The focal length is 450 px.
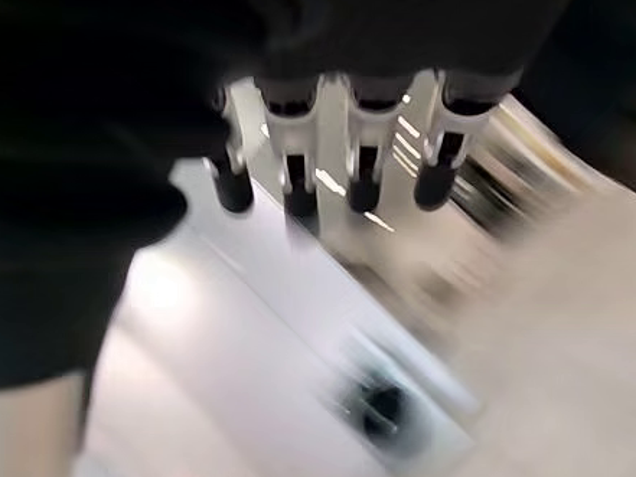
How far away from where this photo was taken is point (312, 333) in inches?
76.21

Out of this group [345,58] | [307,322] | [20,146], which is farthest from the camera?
[307,322]

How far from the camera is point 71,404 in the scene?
0.219 ft

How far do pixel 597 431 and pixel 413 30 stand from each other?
1.53 meters

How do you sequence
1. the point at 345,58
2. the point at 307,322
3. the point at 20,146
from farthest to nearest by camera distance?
the point at 307,322
the point at 345,58
the point at 20,146

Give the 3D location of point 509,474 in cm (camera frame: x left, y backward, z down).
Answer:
(-60.9, -138.8, 75.1)

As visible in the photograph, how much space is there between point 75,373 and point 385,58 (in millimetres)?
65

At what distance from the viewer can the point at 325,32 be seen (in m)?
0.06

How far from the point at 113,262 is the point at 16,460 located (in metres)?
0.04

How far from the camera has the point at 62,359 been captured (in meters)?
0.06

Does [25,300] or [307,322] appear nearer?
[25,300]

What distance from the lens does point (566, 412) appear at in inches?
56.32

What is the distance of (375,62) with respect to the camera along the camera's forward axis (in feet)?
0.24

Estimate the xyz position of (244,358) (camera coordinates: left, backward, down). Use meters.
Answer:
(0.317, -1.910, 0.514)

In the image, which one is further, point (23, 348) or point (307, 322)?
point (307, 322)

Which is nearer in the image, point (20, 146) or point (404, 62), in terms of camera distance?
point (20, 146)

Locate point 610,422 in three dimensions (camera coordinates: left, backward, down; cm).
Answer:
(-81.7, -123.6, 51.6)

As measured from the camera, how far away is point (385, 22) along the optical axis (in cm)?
6.4

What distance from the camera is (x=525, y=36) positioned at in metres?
0.07

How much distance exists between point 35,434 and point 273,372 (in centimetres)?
192.6

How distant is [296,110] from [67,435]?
0.298ft

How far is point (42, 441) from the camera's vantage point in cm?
6.6
